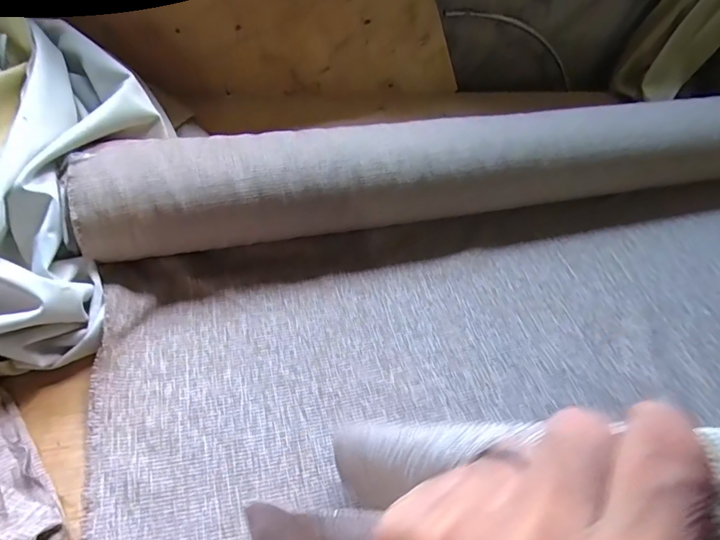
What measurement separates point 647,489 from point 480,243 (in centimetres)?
89.2

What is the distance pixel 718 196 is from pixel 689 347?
1.520 feet

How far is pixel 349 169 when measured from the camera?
2.457 ft

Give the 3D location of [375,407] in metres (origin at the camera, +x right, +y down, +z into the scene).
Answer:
(0.023, 0.208, 0.669)

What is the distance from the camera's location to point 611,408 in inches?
27.45

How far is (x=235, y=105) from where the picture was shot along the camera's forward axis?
1162 millimetres

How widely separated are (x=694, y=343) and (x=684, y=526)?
0.864 m

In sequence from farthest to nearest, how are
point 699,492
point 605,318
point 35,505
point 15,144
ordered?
point 605,318 → point 15,144 → point 35,505 → point 699,492

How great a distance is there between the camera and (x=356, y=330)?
2.450 feet

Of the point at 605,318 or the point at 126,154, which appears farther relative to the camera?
the point at 605,318

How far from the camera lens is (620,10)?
1.288m

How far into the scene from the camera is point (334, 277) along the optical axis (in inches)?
31.80

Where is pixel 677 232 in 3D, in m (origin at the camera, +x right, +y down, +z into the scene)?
(0.678, -0.079, 0.942)

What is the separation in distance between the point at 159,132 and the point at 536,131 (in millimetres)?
724

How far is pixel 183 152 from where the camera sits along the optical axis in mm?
718

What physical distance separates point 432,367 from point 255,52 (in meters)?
0.875

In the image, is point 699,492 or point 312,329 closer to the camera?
point 699,492

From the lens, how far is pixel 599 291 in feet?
2.771

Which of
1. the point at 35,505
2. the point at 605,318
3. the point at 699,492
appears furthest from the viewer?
the point at 605,318

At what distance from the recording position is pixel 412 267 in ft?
2.738

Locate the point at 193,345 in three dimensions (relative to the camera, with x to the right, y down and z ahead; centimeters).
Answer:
(-26.6, 12.1, 70.4)

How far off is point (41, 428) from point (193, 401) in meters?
0.199

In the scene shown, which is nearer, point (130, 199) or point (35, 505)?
point (35, 505)
